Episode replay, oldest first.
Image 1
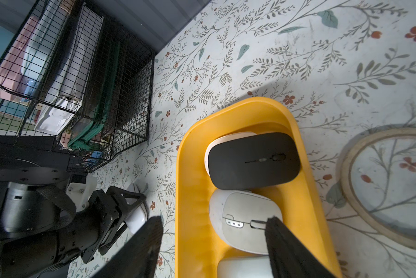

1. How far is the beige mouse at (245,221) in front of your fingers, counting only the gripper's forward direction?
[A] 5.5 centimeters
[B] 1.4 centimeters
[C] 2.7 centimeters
A
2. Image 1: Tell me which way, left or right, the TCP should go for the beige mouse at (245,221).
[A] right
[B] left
A
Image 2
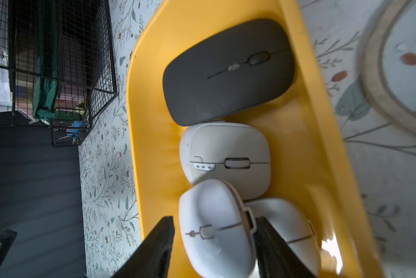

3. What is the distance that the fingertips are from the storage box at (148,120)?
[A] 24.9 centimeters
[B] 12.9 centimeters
B
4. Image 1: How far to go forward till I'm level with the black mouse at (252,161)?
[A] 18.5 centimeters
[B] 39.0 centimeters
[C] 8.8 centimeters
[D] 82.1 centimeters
C
